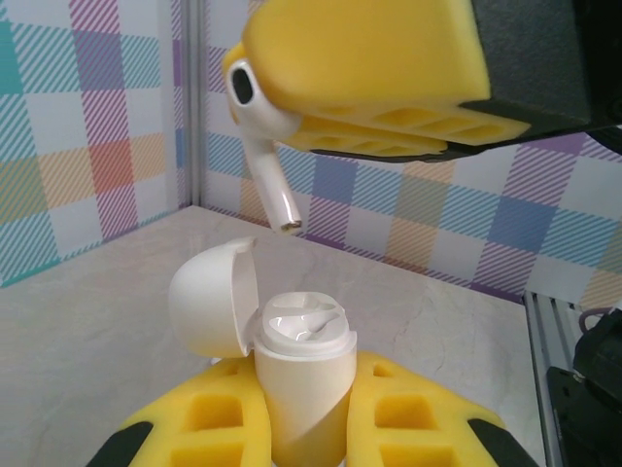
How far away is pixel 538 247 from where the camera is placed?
2.175 feet

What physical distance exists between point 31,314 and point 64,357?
0.351 feet

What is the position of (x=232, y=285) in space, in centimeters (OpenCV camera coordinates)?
(-1.3, 0.9, 7.0)

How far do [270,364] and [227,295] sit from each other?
15 mm

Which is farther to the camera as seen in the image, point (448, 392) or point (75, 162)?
point (75, 162)

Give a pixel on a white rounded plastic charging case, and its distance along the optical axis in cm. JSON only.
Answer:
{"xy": [299, 384], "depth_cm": 6.7}

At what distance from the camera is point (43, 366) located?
424 millimetres

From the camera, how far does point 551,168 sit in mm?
615

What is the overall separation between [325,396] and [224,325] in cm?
2.2

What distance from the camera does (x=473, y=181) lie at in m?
0.672

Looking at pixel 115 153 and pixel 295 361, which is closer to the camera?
pixel 295 361

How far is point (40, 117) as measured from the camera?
560 millimetres

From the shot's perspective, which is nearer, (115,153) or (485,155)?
(485,155)

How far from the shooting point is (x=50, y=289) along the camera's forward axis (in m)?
0.548

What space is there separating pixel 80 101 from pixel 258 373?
27.09 inches

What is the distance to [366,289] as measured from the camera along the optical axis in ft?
2.110

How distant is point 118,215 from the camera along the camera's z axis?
73.8 centimetres

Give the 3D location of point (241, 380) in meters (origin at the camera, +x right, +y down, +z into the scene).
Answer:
(-0.012, 0.028, 0.072)
